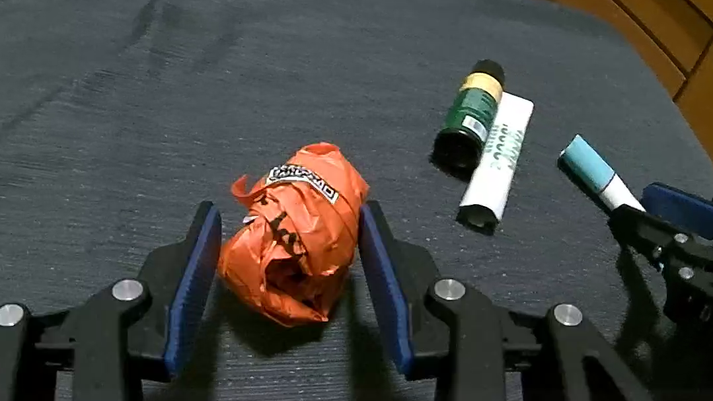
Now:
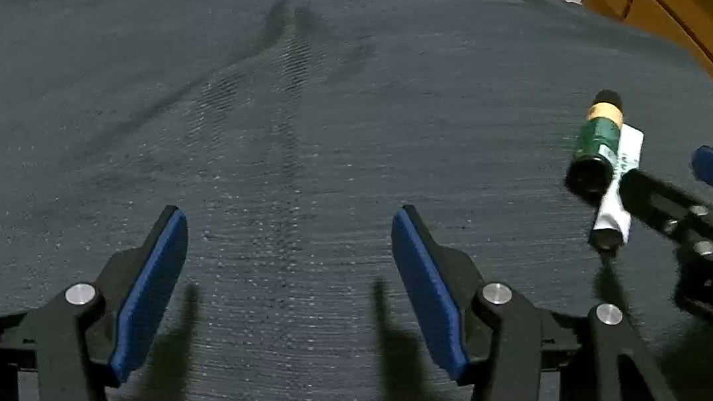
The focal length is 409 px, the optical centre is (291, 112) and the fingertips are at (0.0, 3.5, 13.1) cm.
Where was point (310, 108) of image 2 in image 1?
[165, 99]
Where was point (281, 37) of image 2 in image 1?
[146, 34]
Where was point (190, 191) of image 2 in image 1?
[53, 184]
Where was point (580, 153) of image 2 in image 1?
[444, 126]
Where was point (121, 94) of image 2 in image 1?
[6, 99]
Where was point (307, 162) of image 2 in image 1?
[159, 151]
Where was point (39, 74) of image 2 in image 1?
out of view
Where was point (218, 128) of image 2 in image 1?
[81, 124]
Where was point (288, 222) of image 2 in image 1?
[132, 208]
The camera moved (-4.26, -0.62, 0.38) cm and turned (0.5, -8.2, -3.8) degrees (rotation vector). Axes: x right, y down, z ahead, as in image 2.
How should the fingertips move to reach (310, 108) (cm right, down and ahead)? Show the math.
Same point in image 1: (165, 99)
Lens distortion: small
Corrected for the turn = (165, 99) rotated by (-0.5, 8.2, 3.8) degrees = (228, 97)
Parallax in x = 228 - 310 = -82 px
Pixels from centre = 228 - 291 = -63 px
Depth = (focal length * move right - pixels from centre * move ahead) / parallax = (409 * (-4.26) - (-63) * 0.38) / (-82) = (-1742.34 - (-23.94)) / (-82) = -1718.4 / (-82) = 21.0 cm
Right of the camera = (x - centre x) * depth / focal length = (310 - 291) * 21.0 / 409 = 1.0 cm
Down from the camera = (y - centre y) * depth / focal length = (108 - 112) * 21.0 / 409 = -0.2 cm
From the fingertips = (right, down, depth) - fingertips = (1.0, -0.2, 21.0) - (0.0, 3.5, 13.1) = (1.0, -3.7, 7.9) cm
Would the fingertips close on that exact spot? no
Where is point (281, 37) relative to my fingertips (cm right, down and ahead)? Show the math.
Same point in image 1: (146, 34)
Lens distortion: too large to triangulate
Estimated depth ≈ 24.9 cm
Right of the camera = (x - centre x) * depth / focal length = (281 - 291) * 24.9 / 409 = -0.6 cm
Down from the camera = (y - centre y) * depth / focal length = (37 - 112) * 24.9 / 409 = -4.6 cm
From the fingertips = (right, down, depth) - fingertips = (-0.6, -4.6, 24.9) - (0.0, 3.5, 13.1) = (-0.6, -8.1, 11.8) cm
Would the fingertips close on that exact spot? no
